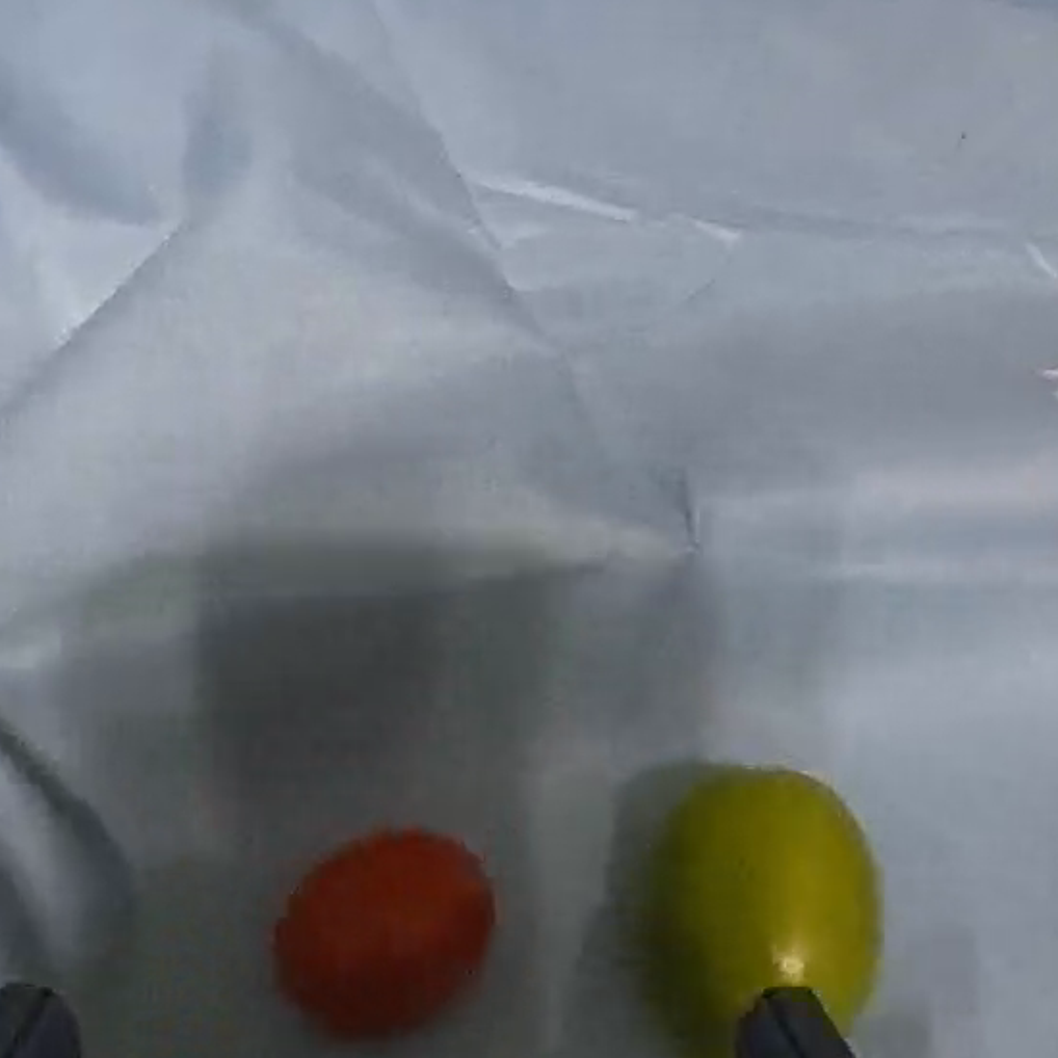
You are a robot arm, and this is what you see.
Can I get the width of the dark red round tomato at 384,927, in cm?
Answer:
3.0 cm
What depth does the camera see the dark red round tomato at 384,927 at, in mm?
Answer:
146 mm
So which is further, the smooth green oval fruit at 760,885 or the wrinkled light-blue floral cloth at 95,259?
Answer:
the wrinkled light-blue floral cloth
